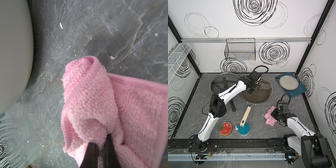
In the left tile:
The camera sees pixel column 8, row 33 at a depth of 11.2 cm.
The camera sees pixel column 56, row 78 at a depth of 15.5 cm.
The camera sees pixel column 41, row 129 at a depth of 23.0 cm.
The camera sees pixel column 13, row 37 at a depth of 11.9 cm.
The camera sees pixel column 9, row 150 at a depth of 53.7 cm.
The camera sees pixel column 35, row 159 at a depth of 30.0 cm.
